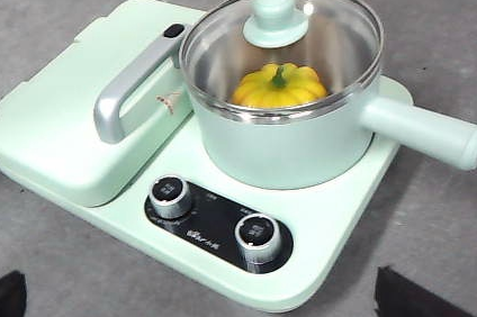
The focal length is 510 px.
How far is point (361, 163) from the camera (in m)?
0.421
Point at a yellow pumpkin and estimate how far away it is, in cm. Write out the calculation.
Location: (275, 87)
Endpoints: (239, 85), (323, 85)
Size in pixels = 323 - 239 = 84 px
True size ≈ 7.1 cm
Distance = focal length · true size / size in pixels = 510 · 7.1 / 84 = 43.1 cm
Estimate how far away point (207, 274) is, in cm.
38.3
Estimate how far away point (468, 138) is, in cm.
33.4
